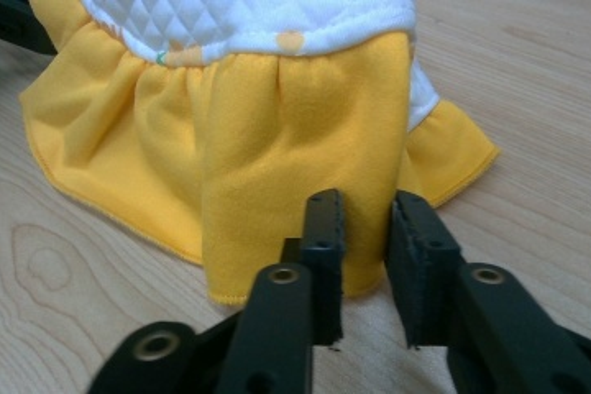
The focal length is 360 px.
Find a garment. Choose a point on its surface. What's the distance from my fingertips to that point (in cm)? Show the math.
Where the fingertips would meet: pixel (360, 217), depth: about 11.2 cm
Garment: pixel (214, 107), depth: about 9.0 cm
Forward = object depth - fingertip depth = 9.0 - 11.2 = -2.2 cm
Right of the fingertips: about -3.9 cm
Down from the fingertips: about -2.9 cm
Total distance = sqrt(forward^2 + right^2 + down^2) = sqrt((-2.2)^2 + (-3.9)^2 + (-2.9)^2) = 5.3 cm
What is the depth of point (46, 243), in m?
0.145
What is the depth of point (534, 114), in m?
0.154
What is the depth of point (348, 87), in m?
0.087
